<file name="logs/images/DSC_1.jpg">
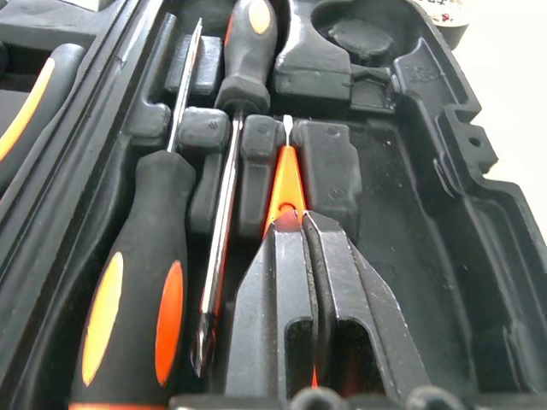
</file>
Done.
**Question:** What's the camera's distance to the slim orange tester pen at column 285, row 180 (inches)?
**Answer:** 4.4 in

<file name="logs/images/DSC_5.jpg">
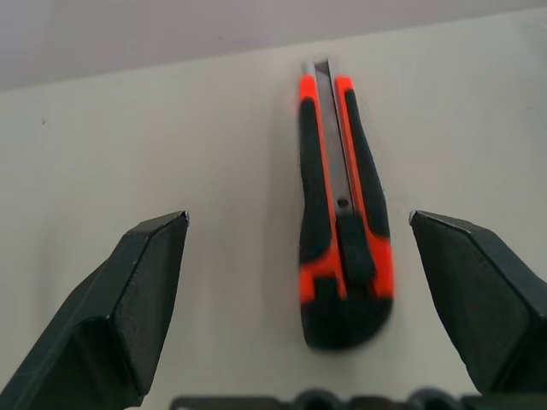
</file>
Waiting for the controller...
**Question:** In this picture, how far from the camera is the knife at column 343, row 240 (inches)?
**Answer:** 5.4 in

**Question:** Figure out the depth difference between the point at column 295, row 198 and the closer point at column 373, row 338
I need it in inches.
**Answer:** 1.0 in

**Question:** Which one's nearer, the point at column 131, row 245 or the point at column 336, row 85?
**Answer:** the point at column 131, row 245

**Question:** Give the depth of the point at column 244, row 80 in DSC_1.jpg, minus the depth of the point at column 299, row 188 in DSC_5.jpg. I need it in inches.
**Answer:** -1.1 in

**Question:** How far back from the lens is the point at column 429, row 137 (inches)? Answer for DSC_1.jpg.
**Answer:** 5.2 in

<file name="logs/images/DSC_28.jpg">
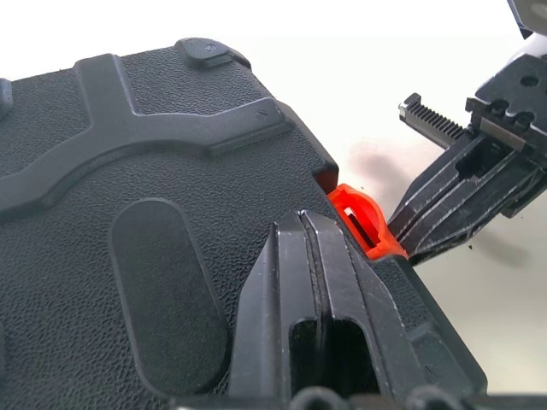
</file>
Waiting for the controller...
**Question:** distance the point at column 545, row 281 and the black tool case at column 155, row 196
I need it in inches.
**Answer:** 6.9 in

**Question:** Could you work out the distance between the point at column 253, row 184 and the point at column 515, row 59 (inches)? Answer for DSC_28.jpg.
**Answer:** 4.4 in

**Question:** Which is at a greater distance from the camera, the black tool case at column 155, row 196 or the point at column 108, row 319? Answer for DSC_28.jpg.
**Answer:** the black tool case at column 155, row 196

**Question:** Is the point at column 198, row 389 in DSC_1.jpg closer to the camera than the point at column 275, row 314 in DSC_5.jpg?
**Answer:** yes

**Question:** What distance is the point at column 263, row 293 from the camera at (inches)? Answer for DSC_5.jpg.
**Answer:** 5.5 in

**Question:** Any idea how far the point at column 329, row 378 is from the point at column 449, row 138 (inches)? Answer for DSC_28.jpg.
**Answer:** 5.2 in

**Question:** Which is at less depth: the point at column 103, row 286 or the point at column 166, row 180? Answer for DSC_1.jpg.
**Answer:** the point at column 103, row 286

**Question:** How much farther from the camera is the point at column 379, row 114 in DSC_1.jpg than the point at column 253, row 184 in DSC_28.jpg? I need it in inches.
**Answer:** 1.5 in

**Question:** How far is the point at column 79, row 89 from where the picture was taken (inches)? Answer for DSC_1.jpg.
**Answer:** 4.8 in

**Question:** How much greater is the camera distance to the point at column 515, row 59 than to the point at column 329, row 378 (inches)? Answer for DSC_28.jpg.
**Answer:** 2.7 in

